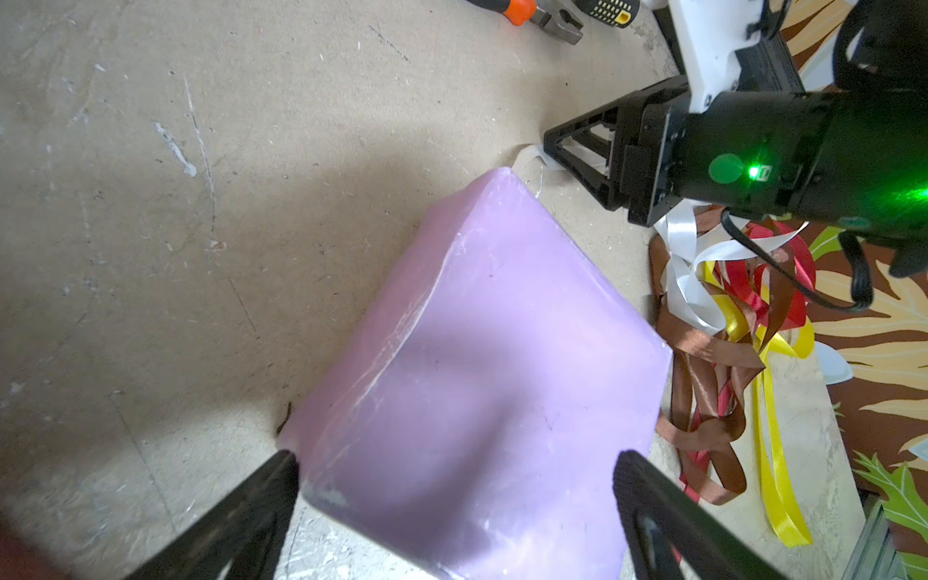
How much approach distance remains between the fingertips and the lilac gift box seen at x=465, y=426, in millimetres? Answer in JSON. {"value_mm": 17}
